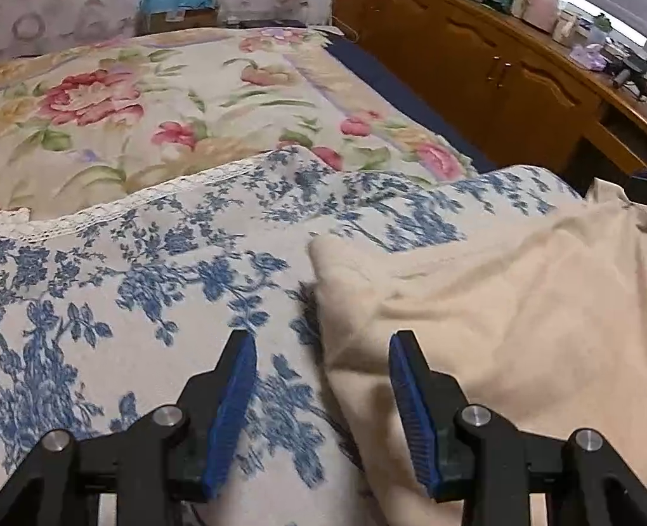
The direct distance between the blue-flowered quilt at (88, 302) and the cream garment at (513, 289) works out to 19.8cm.
The direct distance between the bed at (126, 118) and the surface at (196, 202) works out to 33.1cm.
The direct distance between the surface at (281, 92) and the surface at (418, 150) works out to 35.0cm.
